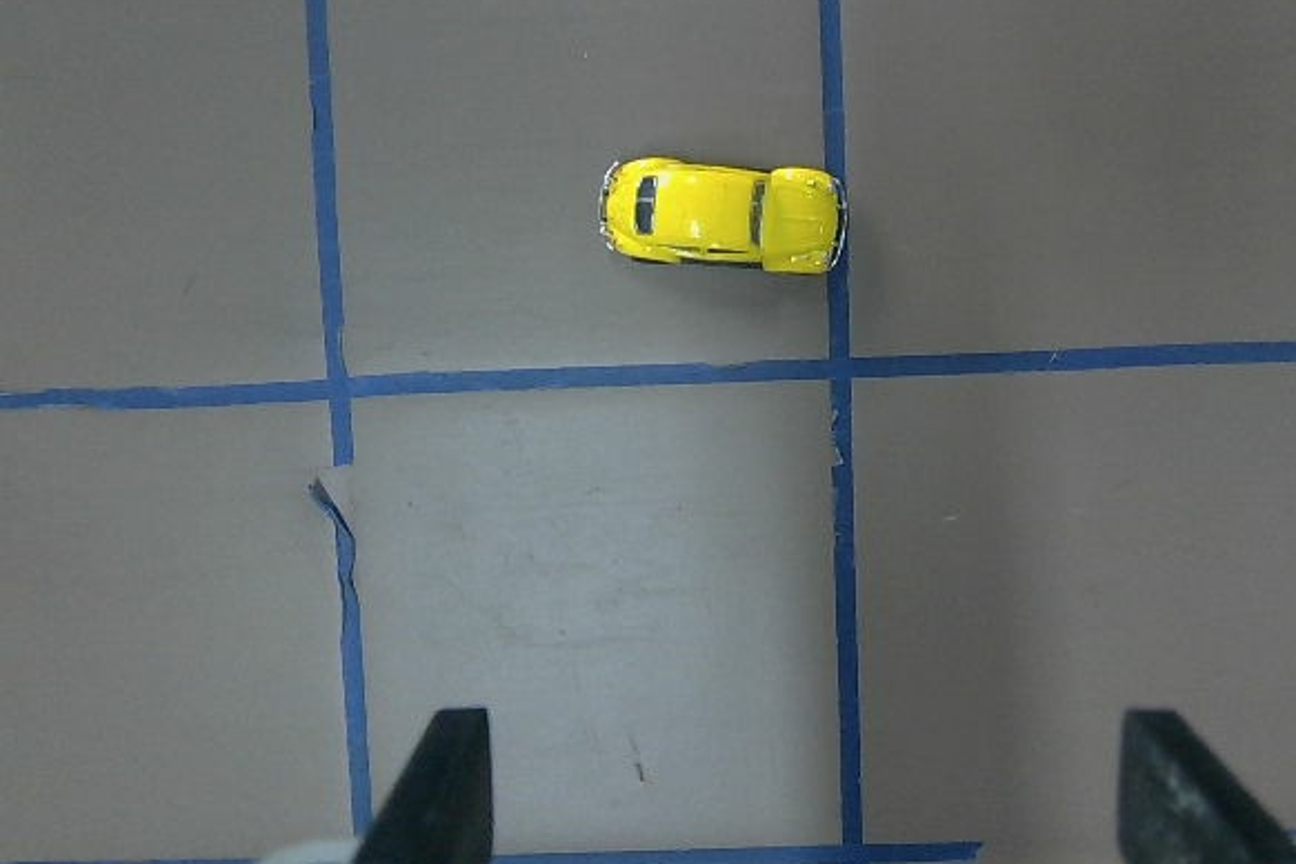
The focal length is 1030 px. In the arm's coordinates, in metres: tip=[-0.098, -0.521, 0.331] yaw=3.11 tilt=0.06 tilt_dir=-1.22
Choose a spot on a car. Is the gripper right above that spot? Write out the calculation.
Car: at (670, 209)
Spot straight below the gripper: (759, 447)
Error right in the image ≈ -0.039 m
Error up in the image ≈ 0.110 m
Image right, in the arm's axes = (cos(yaw), sin(yaw)) = (cos(3.11), sin(3.11)) = (-1.000, 0.032)
Image up, in the arm's axes = (-sin(yaw), cos(yaw)) = (-0.032, -1.000)
Move = error right × image right + error up × image up = -0.039 × (-1.000, 0.032) + 0.110 × (-0.032, -1.000) = (0.035, -0.111) m
New position = tip + move = (-0.098, -0.521) + (0.035, -0.111) = (-0.063, -0.632) m
Length of the move = √(0.035² + (-0.111)²) = 0.116 m
Lined up (within 0.02 m)? 0.116 ≥ 0.02, so no
